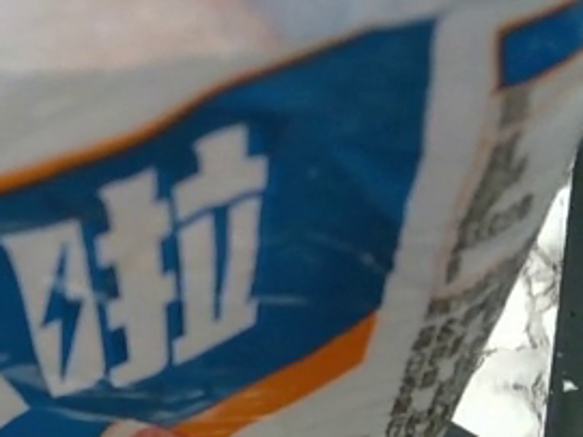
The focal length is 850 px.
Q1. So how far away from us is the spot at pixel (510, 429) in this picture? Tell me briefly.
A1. 28.1 cm, roughly.

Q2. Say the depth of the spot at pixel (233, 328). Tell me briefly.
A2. The spot at pixel (233, 328) sits about 5.5 cm away.

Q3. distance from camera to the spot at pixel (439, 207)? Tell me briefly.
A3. Its depth is about 5.4 cm.

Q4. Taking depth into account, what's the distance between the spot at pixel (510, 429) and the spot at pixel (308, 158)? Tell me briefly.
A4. The distance is about 25.3 cm.

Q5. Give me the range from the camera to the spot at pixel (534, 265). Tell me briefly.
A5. I'd estimate 31.7 cm.

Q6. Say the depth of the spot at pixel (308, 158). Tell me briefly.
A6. 4.8 cm, roughly.

